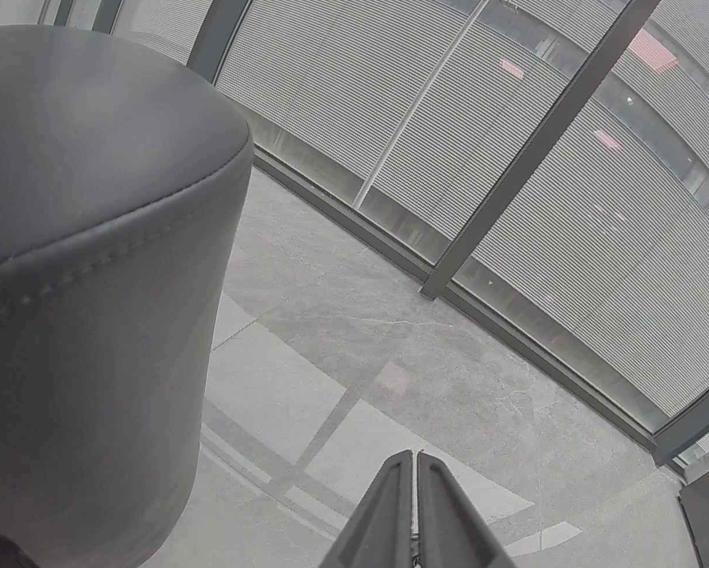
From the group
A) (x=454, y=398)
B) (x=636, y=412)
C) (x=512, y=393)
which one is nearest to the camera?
(x=454, y=398)

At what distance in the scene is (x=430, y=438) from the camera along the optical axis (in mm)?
593

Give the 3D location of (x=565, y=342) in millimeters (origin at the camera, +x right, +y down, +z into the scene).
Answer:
(878, 246, 1047)

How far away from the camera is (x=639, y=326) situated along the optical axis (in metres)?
0.874

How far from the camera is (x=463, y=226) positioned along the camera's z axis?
1075mm

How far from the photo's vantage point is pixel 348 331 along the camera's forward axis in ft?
2.502

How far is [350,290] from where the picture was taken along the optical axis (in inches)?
35.71

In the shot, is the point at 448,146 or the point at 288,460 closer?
the point at 288,460

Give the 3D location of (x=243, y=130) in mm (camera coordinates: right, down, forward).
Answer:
(-60, -79, 148)

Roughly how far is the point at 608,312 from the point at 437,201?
0.826 m

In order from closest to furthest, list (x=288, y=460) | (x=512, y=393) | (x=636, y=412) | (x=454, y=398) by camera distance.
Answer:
(x=288, y=460)
(x=454, y=398)
(x=512, y=393)
(x=636, y=412)

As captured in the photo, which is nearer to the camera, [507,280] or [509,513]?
[509,513]

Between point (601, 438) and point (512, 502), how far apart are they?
2.345 ft

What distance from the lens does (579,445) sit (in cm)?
76.1

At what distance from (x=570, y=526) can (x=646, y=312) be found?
2.915 feet

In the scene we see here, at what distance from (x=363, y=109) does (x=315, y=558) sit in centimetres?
129.7

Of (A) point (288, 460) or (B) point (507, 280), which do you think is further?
(B) point (507, 280)

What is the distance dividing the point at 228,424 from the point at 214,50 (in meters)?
1.568

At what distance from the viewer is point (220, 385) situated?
1.654 ft

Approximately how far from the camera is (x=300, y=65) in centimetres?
111.5

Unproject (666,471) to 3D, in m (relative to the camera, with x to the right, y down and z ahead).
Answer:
(1.562, 0.976, 0.842)

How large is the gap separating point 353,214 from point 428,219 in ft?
1.022

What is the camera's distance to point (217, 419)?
1.491ft
